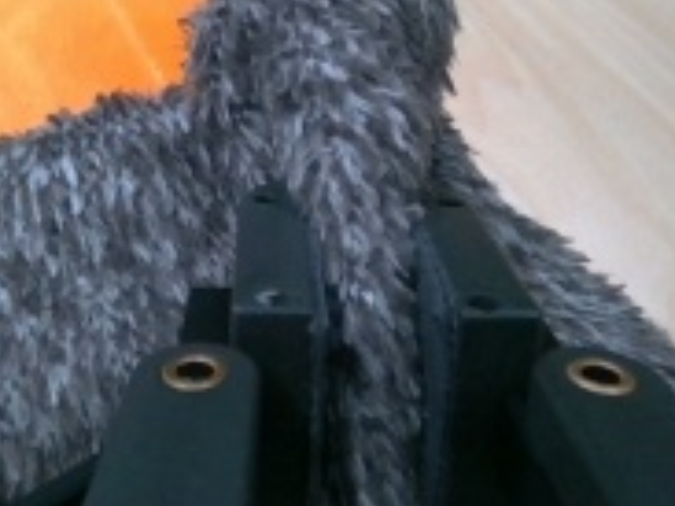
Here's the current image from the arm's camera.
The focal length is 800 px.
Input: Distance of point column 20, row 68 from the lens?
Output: 14.3 centimetres.
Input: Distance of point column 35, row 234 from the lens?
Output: 9.1 centimetres.
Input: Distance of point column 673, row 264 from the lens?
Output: 23.3 centimetres.
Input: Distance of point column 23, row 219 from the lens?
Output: 9.2 centimetres.
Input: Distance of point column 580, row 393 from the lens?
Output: 6.9 centimetres.
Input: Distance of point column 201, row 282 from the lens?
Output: 9.1 centimetres.
